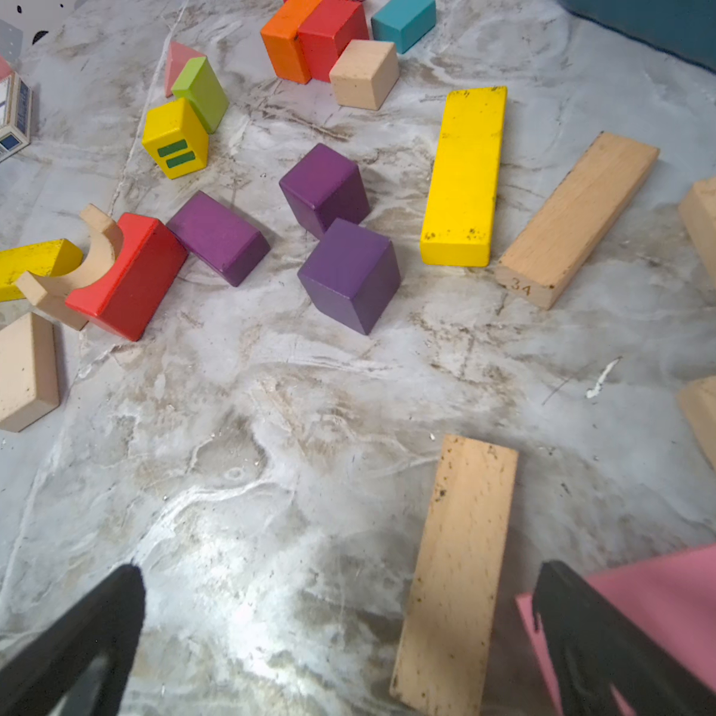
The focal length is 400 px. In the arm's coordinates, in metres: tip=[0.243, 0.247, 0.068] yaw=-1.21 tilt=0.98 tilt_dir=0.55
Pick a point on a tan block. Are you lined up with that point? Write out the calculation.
Tan block: at (459, 559)
Where the gripper would land if lowered vertically: (385, 585)
Error right in the image: about 0.026 m
Error up in the image: about 0.007 m
Image right, in the arm's axes = (cos(yaw), sin(yaw)) = (cos(-1.21), sin(-1.21)) = (0.353, -0.936)
Image up, in the arm's axes = (-sin(yaw), cos(yaw)) = (0.936, 0.353)
Move = error right * image right + error up * image up = 0.026 * (0.353, -0.936) + 0.007 * (0.936, 0.353) = (0.016, -0.022) m
New position = tip + move = (0.243, 0.247) + (0.016, -0.022) = (0.259, 0.225) m
Distance to move = sqrt(0.016^2 + (-0.022)^2) = 0.027 m
Lined up (within 0.02 m)? 0.027 >= 0.02, so no
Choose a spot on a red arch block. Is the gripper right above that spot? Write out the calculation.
Red arch block: at (130, 278)
Where the gripper would land if lowered vertically: (385, 585)
Error right in the image: about -0.122 m
Error up in the image: about 0.129 m
Image right, in the arm's axes = (cos(yaw), sin(yaw)) = (cos(-1.21), sin(-1.21)) = (0.353, -0.936)
Image up, in the arm's axes = (-sin(yaw), cos(yaw)) = (0.936, 0.353)
Move = error right * image right + error up * image up = -0.122 * (0.353, -0.936) + 0.129 * (0.936, 0.353) = (0.078, 0.160) m
New position = tip + move = (0.243, 0.247) + (0.078, 0.160) = (0.321, 0.407) m
Distance to move = sqrt(0.078^2 + 0.160^2) = 0.178 m
Lined up (within 0.02 m)? 0.178 >= 0.02, so no
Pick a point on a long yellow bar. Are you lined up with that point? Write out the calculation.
Long yellow bar: at (462, 180)
Where the gripper would land if lowered vertically: (385, 585)
Error right in the image: about 0.046 m
Error up in the image: about 0.150 m
Image right, in the arm's axes = (cos(yaw), sin(yaw)) = (cos(-1.21), sin(-1.21)) = (0.353, -0.936)
Image up, in the arm's axes = (-sin(yaw), cos(yaw)) = (0.936, 0.353)
Move = error right * image right + error up * image up = 0.046 * (0.353, -0.936) + 0.150 * (0.936, 0.353) = (0.157, 0.010) m
New position = tip + move = (0.243, 0.247) + (0.157, 0.010) = (0.400, 0.257) m
Distance to move = sqrt(0.157^2 + 0.010^2) = 0.157 m
Lined up (within 0.02 m)? 0.157 >= 0.02, so no
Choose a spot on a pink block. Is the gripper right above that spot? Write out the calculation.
Pink block: at (682, 613)
Where the gripper would land if lowered vertically: (385, 585)
Error right in the image: about 0.081 m
Error up in the image: about -0.005 m
Image right, in the arm's axes = (cos(yaw), sin(yaw)) = (cos(-1.21), sin(-1.21)) = (0.353, -0.936)
Image up, in the arm's axes = (-sin(yaw), cos(yaw)) = (0.936, 0.353)
Move = error right * image right + error up * image up = 0.081 * (0.353, -0.936) + (-0.005) * (0.936, 0.353) = (0.024, -0.078) m
New position = tip + move = (0.243, 0.247) + (0.024, -0.078) = (0.267, 0.169) m
Distance to move = sqrt(0.024^2 + (-0.078)^2) = 0.082 m
Lined up (within 0.02 m)? 0.082 >= 0.02, so no
